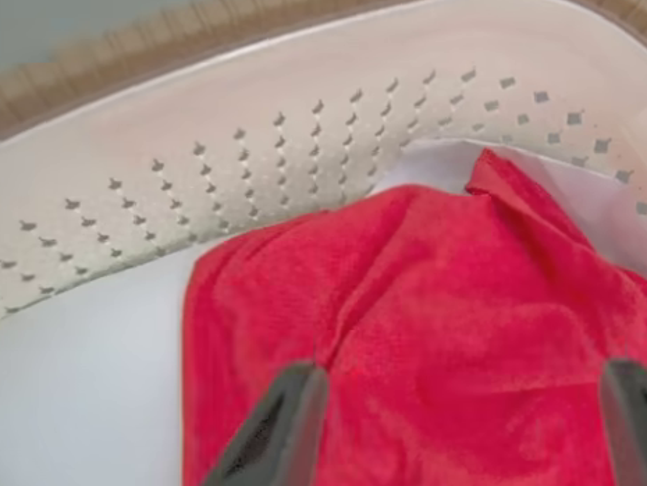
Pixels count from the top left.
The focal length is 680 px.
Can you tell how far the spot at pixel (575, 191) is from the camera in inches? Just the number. 9.0
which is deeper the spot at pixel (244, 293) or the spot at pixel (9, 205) spot at pixel (244, 293)
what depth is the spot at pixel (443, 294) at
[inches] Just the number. 8.3
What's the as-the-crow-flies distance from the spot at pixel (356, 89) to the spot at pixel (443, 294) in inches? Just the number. 2.7
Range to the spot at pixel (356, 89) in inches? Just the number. 8.6
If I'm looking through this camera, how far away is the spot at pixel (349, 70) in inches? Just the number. 8.2
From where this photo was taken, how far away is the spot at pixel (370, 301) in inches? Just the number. 8.5
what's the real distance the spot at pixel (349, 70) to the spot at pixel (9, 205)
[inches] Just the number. 3.9
